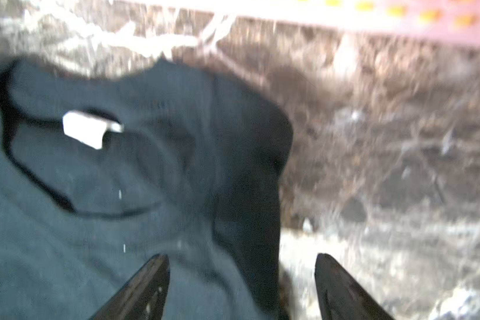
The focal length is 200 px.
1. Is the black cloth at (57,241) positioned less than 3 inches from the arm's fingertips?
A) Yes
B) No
B) No
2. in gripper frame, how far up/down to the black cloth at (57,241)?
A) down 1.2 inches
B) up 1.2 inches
A) down 1.2 inches
